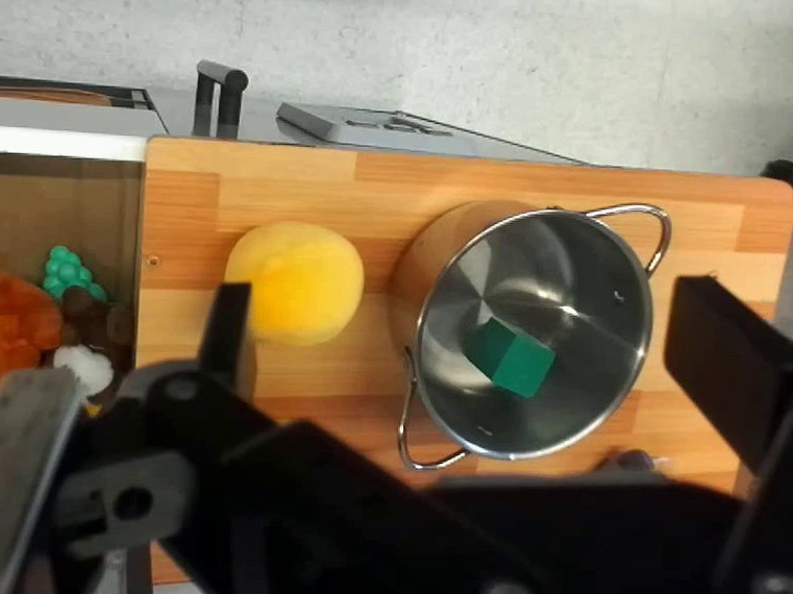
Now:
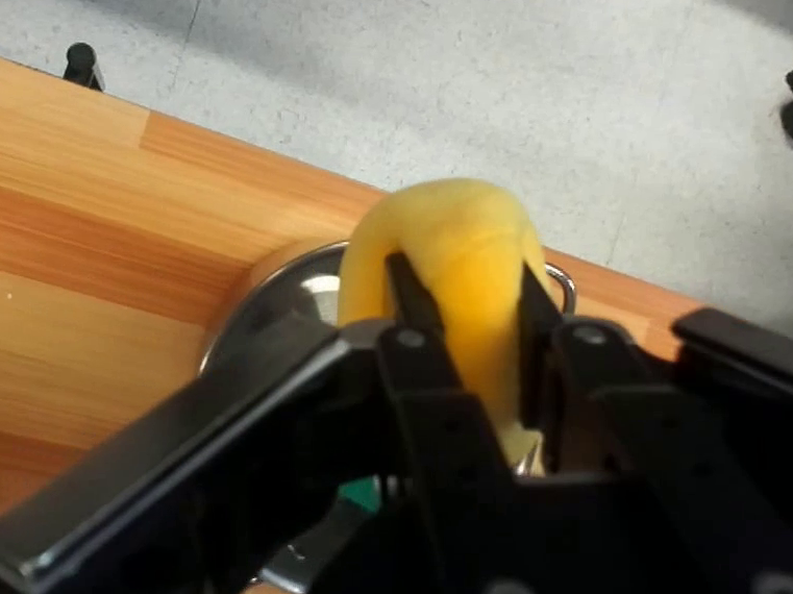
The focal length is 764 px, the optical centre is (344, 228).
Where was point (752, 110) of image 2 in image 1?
out of view
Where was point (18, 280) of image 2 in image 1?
hidden
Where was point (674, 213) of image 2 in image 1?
[715, 35]
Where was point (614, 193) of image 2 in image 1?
[656, 30]
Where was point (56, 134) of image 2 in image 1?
[296, 187]
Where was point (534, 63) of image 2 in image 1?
out of view
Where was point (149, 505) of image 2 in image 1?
on the gripper
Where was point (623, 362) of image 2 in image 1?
on the gripper
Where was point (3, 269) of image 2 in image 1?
hidden
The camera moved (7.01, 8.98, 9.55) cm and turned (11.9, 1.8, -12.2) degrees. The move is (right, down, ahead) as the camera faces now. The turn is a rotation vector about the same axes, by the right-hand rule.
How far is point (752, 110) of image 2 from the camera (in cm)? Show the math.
Match in image 1: out of view, so can't triangulate
Estimated depth ≈ 105.4 cm
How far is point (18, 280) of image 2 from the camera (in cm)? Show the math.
Match in image 1: hidden, so can't triangulate
Estimated depth ≈ 29.8 cm
